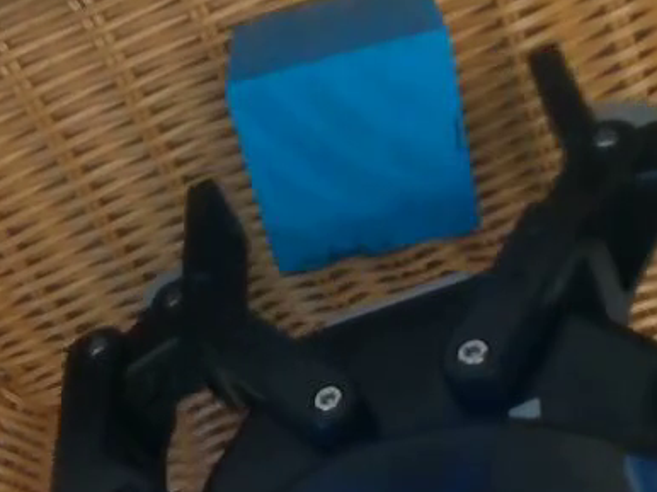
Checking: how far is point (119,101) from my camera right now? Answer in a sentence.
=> Point (119,101) lies at roughly 284 mm from the camera.
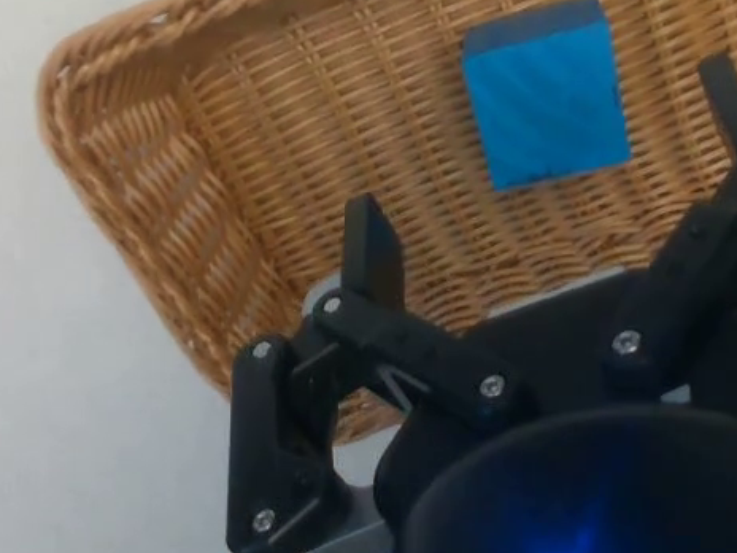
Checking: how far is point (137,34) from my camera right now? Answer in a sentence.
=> Point (137,34) lies at roughly 342 mm from the camera.
